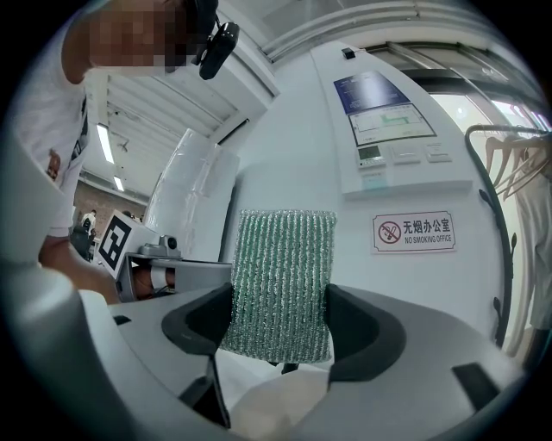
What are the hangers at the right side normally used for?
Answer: Hanging up clothes.
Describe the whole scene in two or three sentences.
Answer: A gripper holds up a sparkly, ridged green and silver pad in a bright indoor space with white walls. A person in a white top is on the left, near a black and white square marker. On the right are a wall sign, a mounted board and a dark rack with hangers.
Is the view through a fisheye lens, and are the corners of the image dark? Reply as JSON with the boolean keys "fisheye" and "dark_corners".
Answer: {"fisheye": true, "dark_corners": true}
Distance from camera to the scrubber at pixel (280, 283): does it exceed 4 centimetres? Return a boolean.
Answer: true
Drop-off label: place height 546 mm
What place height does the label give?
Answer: 546 mm
